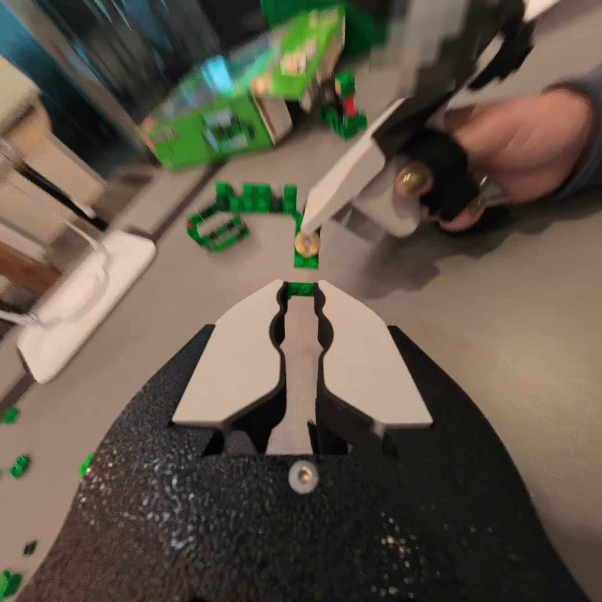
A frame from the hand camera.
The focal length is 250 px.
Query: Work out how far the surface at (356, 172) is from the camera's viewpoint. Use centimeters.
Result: roughly 13.0 centimeters
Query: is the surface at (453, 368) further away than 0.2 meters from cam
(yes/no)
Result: no
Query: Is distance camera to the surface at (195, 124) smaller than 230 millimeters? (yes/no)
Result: no
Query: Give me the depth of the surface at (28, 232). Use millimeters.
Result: roughly 2690 millimeters
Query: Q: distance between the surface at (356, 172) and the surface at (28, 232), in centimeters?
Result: roughly 394.7 centimeters
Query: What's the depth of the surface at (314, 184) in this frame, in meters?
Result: roughly 0.305 meters
